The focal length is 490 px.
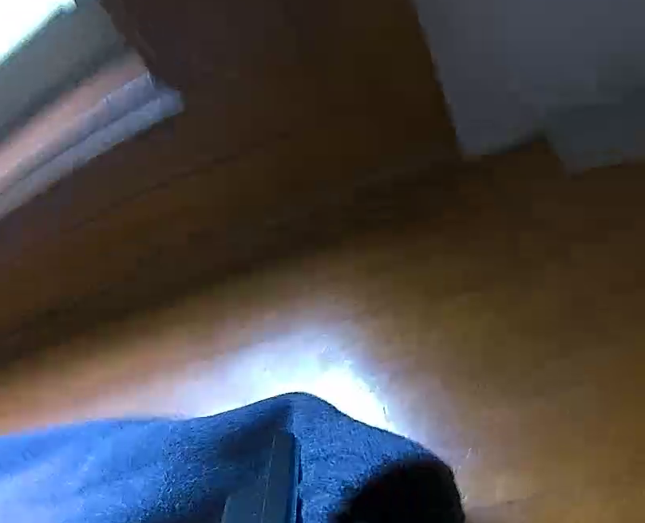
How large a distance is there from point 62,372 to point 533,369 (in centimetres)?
29.5

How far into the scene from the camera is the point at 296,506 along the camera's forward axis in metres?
0.09

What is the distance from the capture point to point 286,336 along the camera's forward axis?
0.24 m

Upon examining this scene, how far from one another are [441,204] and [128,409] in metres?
0.21

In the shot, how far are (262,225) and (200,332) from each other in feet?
0.26

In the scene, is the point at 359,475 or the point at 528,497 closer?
the point at 359,475

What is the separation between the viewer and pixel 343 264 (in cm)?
25.8

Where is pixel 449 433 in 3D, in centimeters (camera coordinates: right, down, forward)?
(5.1, 6.7, 18.2)

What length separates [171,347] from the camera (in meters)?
0.27

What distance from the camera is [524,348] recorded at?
191mm

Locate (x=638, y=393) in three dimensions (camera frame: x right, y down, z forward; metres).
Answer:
(0.124, 0.048, 0.158)

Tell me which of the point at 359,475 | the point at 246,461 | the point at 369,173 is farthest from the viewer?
the point at 369,173

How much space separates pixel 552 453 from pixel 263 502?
0.403 feet

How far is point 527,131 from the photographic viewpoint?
0.27 m

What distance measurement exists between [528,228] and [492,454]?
113 mm

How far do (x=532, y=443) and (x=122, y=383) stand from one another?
0.23 meters

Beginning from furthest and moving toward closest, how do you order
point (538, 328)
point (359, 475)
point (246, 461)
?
point (538, 328), point (246, 461), point (359, 475)

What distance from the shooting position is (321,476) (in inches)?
3.88

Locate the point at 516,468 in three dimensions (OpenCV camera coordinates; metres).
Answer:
(0.074, 0.076, 0.162)

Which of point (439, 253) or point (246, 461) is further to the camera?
point (439, 253)

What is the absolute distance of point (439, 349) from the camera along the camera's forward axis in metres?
0.21

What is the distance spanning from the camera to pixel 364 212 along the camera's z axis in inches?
10.88

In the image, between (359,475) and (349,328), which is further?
(349,328)
